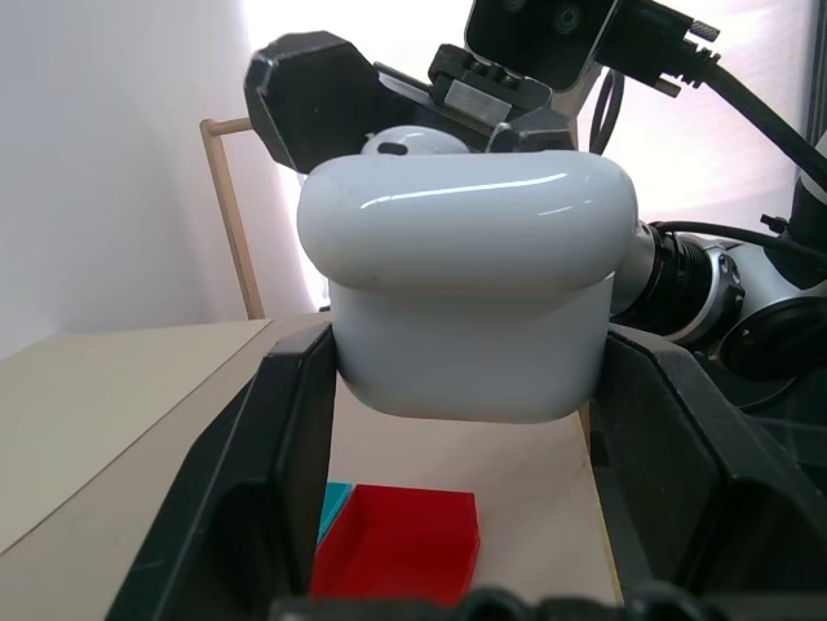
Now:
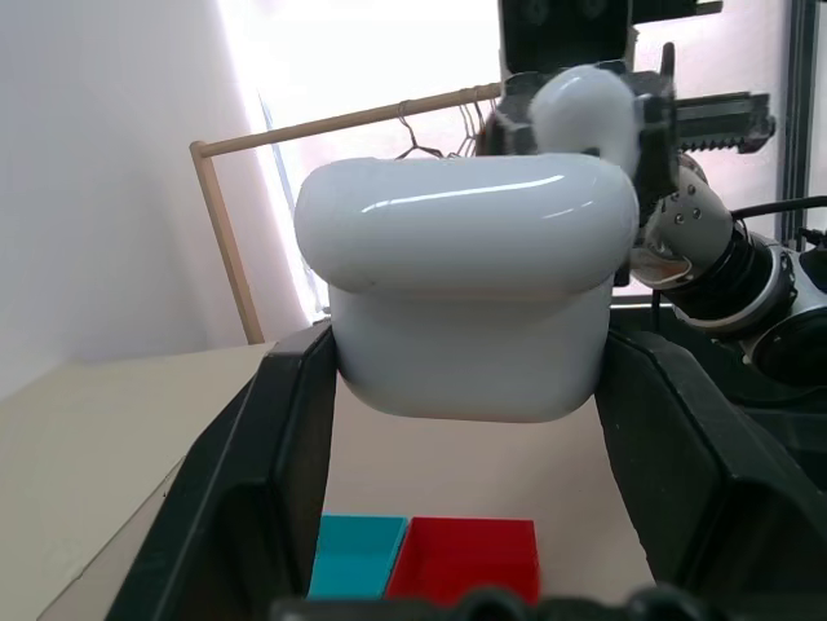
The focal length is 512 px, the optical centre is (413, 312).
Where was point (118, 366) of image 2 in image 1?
[113, 332]
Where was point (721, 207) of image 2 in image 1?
moved
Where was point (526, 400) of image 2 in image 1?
on the gripper
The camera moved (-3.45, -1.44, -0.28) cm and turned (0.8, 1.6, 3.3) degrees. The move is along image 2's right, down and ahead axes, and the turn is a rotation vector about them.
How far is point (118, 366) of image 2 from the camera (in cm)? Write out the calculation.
Match in image 1: (113, 332)
Lens distortion: small
With the camera's turn undone = (113, 332) rotated by (-0.8, -1.6, -3.3) degrees = (95, 358)
Disparity in x = 95 - 118 = -23 px
Pixels from centre = 95 - 413 = -318 px
Depth = (focal length × move right - pixels from centre × move ahead) / disparity = (512 × (-3.45) - (-318) × (-0.28)) / (-23) = (-1766.4 - 89.04) / (-23) = -1855.44 / (-23) = 80.7 cm
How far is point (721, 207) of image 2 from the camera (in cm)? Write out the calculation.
Match in image 1: it moved, so can't triangulate
Depth by eye ≈ 26.3 cm
